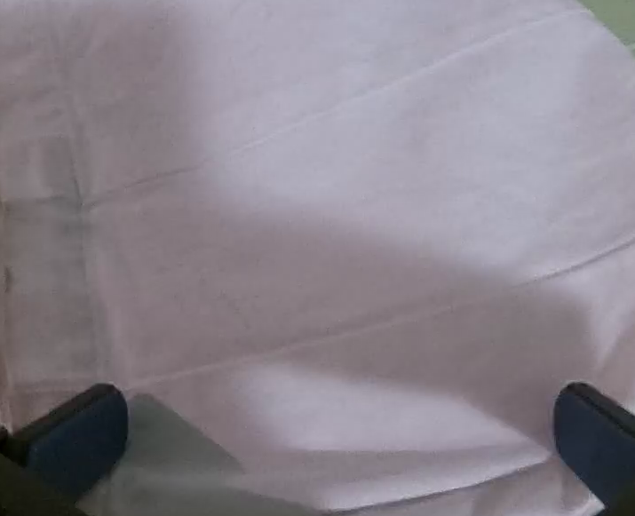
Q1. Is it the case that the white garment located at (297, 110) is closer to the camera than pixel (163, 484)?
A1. no

